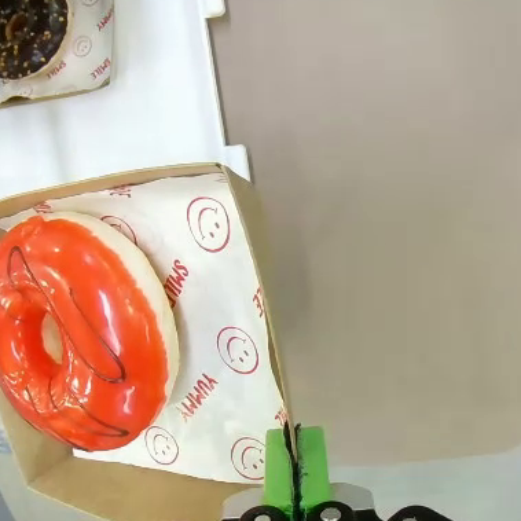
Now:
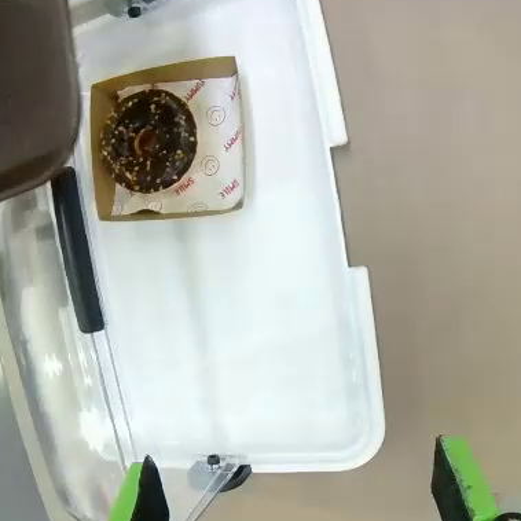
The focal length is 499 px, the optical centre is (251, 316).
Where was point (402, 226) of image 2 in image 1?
[284, 101]
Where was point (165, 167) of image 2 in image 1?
[33, 49]
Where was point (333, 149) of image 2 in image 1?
[209, 20]
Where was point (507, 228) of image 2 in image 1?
[404, 106]
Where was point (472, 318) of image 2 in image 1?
[364, 202]
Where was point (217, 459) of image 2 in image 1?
hidden
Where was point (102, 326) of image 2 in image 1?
out of view
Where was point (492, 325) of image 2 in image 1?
[388, 210]
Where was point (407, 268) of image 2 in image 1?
[291, 147]
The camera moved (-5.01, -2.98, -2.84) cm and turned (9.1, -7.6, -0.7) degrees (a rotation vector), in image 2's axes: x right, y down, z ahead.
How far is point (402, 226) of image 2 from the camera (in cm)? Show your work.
Match in image 1: (284, 101)
Lens distortion: too large to triangulate
Depth ≈ 39.5 cm
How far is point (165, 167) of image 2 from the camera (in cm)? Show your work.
Match in image 1: (33, 49)
Lens distortion: too large to triangulate
Depth ≈ 40.6 cm
